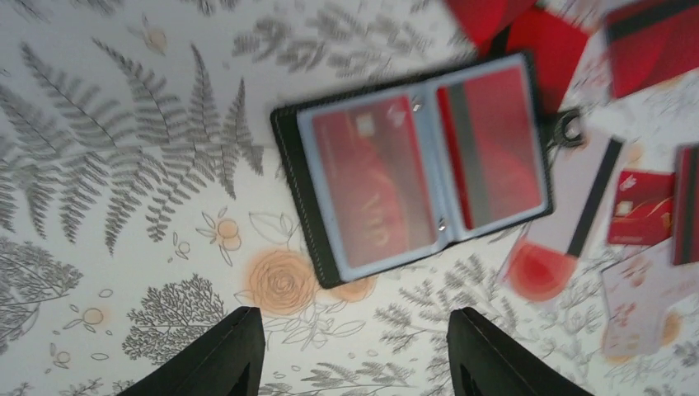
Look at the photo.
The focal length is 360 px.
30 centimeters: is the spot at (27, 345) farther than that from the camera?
no
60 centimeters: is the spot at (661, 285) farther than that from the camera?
no
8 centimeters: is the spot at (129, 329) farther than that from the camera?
yes
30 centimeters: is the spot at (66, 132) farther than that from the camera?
no
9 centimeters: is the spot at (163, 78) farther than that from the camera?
yes
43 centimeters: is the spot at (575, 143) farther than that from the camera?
no
